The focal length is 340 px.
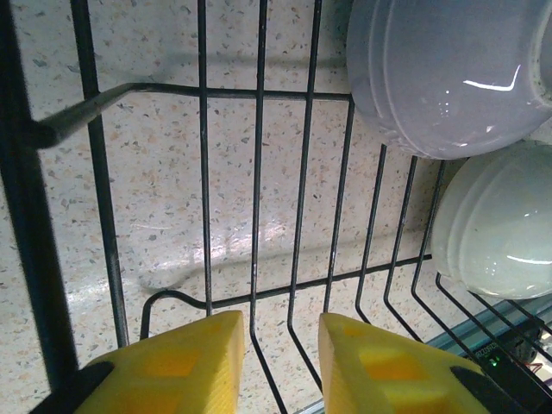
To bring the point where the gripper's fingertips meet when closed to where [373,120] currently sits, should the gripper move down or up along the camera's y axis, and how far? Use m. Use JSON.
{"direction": "up", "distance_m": 0.075}

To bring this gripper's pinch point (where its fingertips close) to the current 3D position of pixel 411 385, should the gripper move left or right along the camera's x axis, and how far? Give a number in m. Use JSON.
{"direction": "right", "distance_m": 0.022}

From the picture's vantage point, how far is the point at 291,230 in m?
0.212

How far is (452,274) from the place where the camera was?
0.721 feet

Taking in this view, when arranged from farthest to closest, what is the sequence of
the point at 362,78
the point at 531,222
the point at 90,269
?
the point at 531,222, the point at 90,269, the point at 362,78

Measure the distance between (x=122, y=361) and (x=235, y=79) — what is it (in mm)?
139

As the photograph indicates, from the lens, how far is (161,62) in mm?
151

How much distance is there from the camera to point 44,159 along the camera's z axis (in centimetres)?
14.5

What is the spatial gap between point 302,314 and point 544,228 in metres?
0.157

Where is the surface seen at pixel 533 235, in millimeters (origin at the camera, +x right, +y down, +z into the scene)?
(146, 16, 188)

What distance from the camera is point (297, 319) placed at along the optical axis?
0.240m

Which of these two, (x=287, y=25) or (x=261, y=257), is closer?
(x=287, y=25)

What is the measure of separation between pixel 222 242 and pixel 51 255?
0.139m

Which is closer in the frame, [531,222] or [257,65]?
[257,65]

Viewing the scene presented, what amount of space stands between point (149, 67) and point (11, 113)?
0.111 meters

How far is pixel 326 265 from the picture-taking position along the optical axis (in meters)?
0.234

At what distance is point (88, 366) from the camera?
6.3 centimetres

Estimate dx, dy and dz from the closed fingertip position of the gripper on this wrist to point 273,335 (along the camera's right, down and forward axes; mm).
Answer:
(-3, 56, 142)

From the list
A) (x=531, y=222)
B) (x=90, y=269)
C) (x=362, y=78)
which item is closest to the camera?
(x=362, y=78)

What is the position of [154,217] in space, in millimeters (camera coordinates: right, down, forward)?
(-63, 6, 173)

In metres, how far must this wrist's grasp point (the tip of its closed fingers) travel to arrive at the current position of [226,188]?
0.105

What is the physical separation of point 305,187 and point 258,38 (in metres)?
0.087

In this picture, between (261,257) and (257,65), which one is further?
(261,257)

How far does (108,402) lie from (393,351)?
0.177 feet

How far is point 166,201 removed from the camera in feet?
0.567

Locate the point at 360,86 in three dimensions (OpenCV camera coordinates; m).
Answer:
(0.038, -0.054, 0.151)

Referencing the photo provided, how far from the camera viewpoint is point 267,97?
0.172 m
